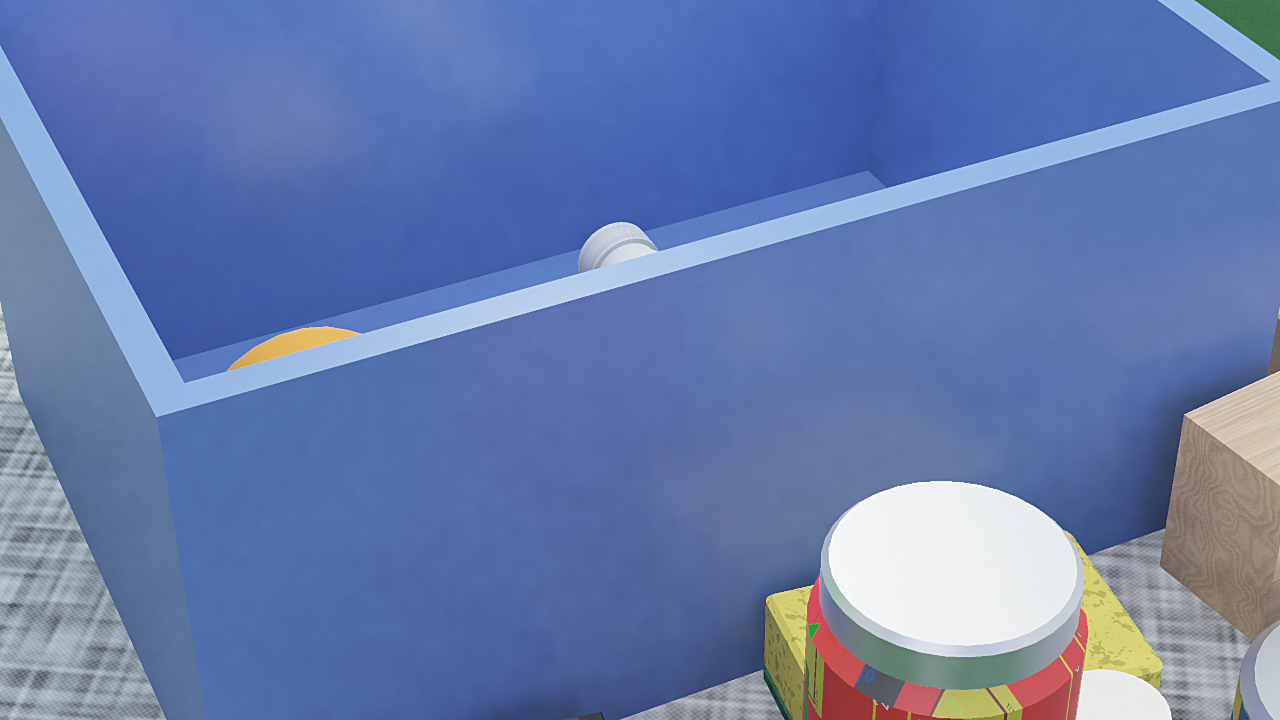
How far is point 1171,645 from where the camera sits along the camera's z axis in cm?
79.5

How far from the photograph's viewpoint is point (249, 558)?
663mm

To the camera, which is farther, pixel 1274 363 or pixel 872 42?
pixel 872 42

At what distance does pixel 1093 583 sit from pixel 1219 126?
15.1 centimetres

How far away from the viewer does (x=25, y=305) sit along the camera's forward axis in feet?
2.68

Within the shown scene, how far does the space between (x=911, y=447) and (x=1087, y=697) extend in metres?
0.10

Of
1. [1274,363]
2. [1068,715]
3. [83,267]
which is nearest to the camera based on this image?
[1068,715]

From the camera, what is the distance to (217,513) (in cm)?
64.9

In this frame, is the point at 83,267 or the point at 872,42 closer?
the point at 83,267

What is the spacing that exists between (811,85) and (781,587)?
291 millimetres

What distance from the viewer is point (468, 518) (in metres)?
0.69

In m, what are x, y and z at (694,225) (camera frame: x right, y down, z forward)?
(0.023, -0.056, 0.996)

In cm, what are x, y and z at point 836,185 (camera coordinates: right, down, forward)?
(8.4, -7.5, 102.0)

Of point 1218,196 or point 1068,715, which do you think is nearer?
point 1068,715

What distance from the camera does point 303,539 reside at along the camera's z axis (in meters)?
0.67

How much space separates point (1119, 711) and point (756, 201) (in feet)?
1.22

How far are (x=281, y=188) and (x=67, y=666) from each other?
0.681ft

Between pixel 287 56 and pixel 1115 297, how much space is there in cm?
31.5

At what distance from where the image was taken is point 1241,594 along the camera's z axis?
0.79m

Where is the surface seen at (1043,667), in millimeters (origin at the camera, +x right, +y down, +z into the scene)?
(100, 76, 586)

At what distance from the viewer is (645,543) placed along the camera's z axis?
730mm

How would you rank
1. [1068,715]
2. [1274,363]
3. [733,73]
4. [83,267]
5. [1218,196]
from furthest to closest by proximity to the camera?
1. [733,73]
2. [1274,363]
3. [1218,196]
4. [83,267]
5. [1068,715]

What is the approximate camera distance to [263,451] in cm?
64.4
